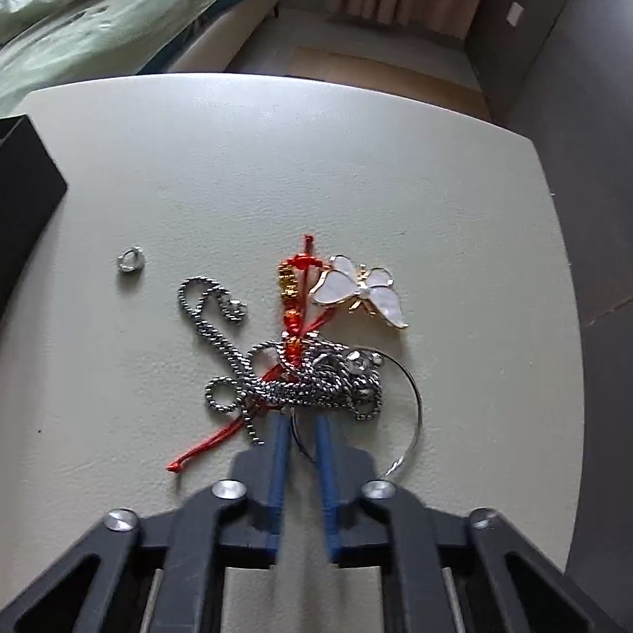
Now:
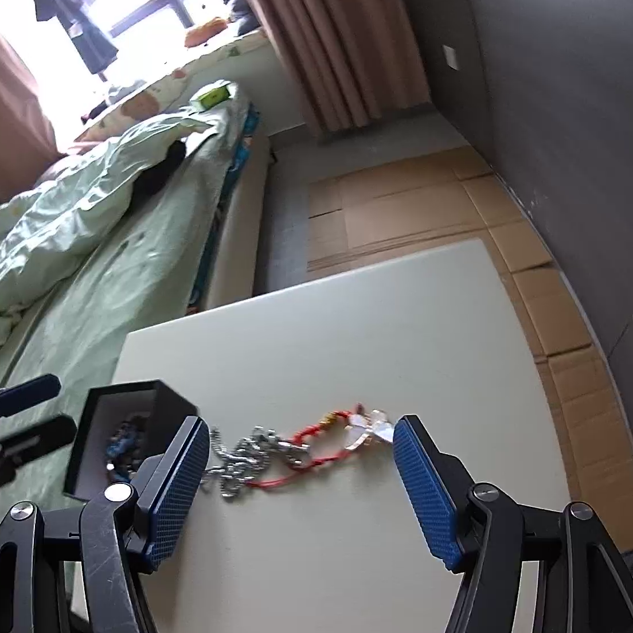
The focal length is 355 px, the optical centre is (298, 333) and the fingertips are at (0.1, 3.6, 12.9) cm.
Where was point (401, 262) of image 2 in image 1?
[430, 108]
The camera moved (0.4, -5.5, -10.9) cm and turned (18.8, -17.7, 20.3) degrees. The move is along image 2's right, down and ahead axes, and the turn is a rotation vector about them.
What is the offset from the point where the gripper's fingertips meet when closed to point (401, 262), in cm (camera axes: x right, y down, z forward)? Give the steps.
In image 1: (430, 108)
Lens distortion: too large to triangulate
Depth ≈ 31.9 cm
Right of the camera ≈ 9.7 cm
Down from the camera ≈ -6.7 cm
From the fingertips = (right, down, depth) - fingertips = (9.7, -6.7, 31.9) - (0.1, 3.6, 12.9) = (9.6, -10.3, 19.0) cm
Between the fingers? no
